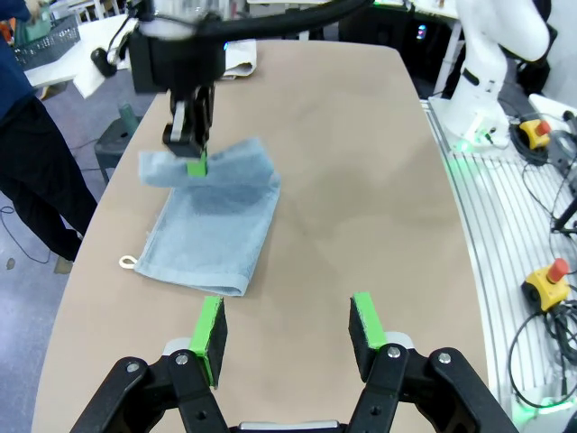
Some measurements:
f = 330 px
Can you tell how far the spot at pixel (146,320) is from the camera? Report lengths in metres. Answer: approximately 0.387 m
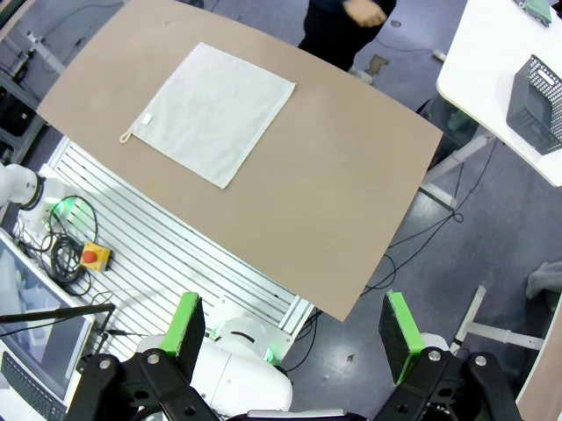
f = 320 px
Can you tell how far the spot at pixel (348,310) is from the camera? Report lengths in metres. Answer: approximately 0.736 m
